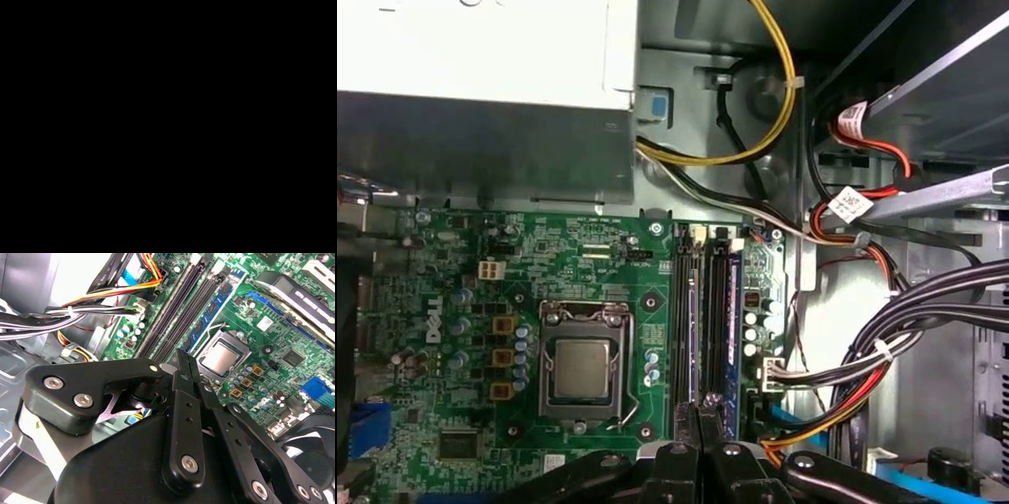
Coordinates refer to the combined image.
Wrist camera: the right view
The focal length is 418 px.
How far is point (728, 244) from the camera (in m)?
0.23
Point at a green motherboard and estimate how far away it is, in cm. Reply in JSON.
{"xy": [453, 263], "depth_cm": 23.5}
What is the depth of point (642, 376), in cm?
24.2
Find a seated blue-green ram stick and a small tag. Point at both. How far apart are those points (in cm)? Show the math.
Seated blue-green ram stick: pixel (734, 314), depth ≈ 22.8 cm
Small tag: pixel (847, 203), depth ≈ 18.1 cm
Offset in the image plane ≈ 6.9 cm
Depth offset = 22.8 - 18.1 = 4.7 cm
Distance = sqrt(offset in the image plane^2 + depth offset^2) = sqrt(6.9^2 + 4.7^2) = 8.3 cm
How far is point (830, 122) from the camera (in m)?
0.21
